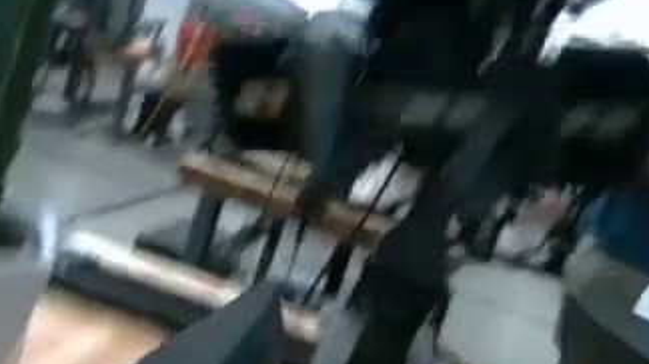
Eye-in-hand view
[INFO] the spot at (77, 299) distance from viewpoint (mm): 674
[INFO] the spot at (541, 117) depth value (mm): 256
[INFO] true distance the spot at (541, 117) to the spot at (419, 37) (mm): 64
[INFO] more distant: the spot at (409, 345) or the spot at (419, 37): spot at (409, 345)
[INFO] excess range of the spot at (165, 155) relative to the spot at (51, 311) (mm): 4944
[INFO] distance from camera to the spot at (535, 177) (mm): 265
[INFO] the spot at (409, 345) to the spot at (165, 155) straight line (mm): 5149
